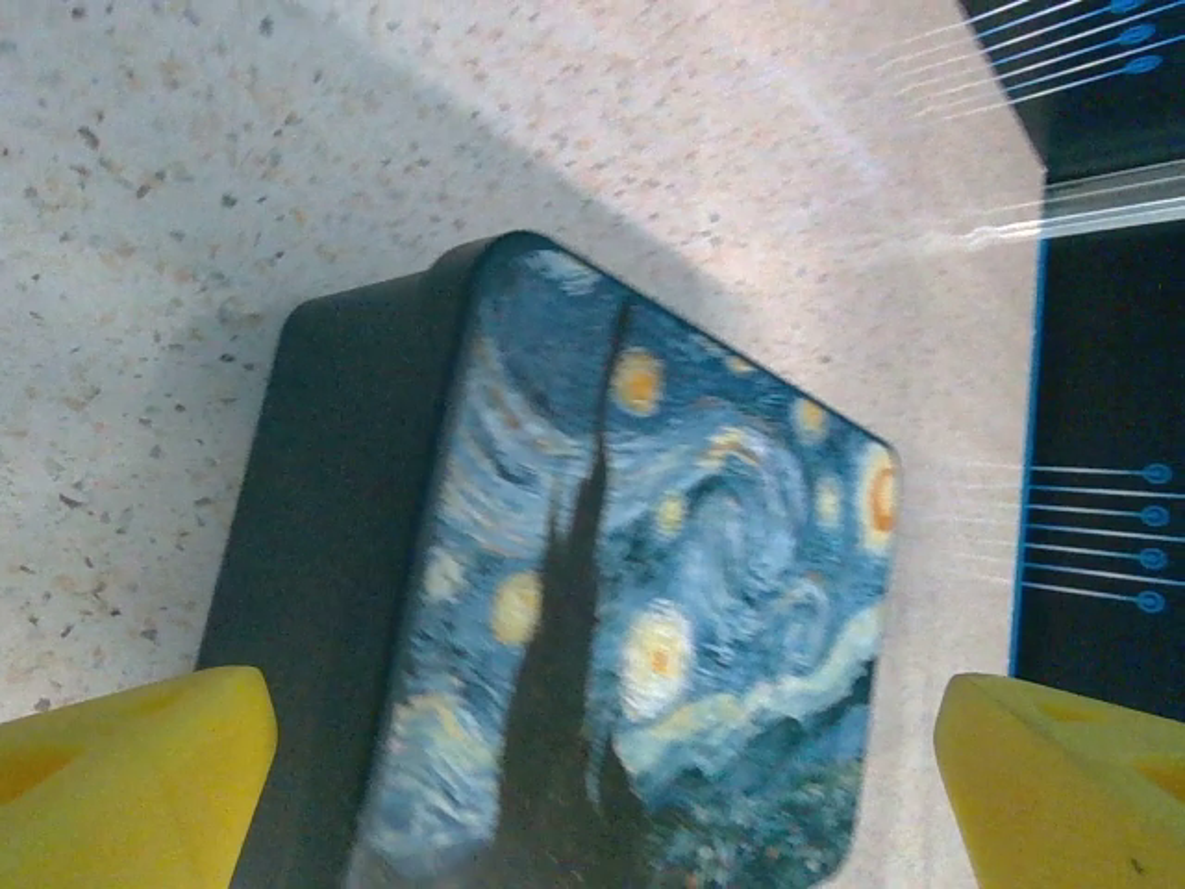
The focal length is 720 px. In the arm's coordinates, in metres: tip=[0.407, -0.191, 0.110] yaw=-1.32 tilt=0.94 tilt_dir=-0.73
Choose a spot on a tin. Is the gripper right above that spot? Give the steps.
Tin: at (630, 576)
Where the gripper would land: (479, 666)
Offset right in the image ≈ 0.034 m
Offset up in the image ≈ 0.010 m
Image right, in the arm's axes = (cos(yaw), sin(yaw)) = (cos(-1.32), sin(-1.32)) = (0.248, -0.969)
Image up, in the arm's axes = (-sin(yaw), cos(yaw)) = (0.969, 0.248)
Move = offset right × image right + offset up × image up = 0.034 × (0.248, -0.969) + 0.010 × (0.969, 0.248) = (0.018, -0.030) m
Goal = tip + move = (0.407, -0.191) + (0.018, -0.030) = (0.425, -0.221) m
Length of the move = √(0.018² + (-0.030)²) = 0.035 m
Lined up (within 0.02 m)? 0.035 ≥ 0.02, so no
